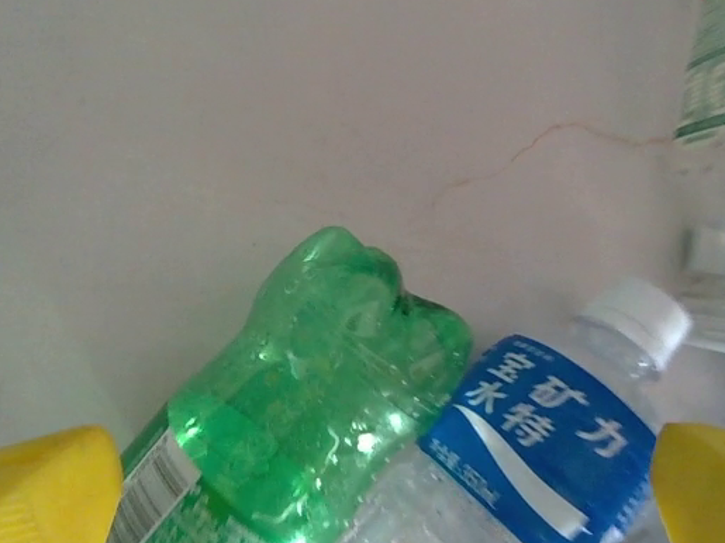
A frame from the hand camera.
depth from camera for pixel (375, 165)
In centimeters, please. 20.2 cm.
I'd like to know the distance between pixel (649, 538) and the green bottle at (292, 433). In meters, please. I'd say 0.164 m.
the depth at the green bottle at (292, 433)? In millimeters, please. The camera is 134 mm from the green bottle at (292, 433).
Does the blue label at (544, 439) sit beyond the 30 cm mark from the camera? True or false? false
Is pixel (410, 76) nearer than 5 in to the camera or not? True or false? false
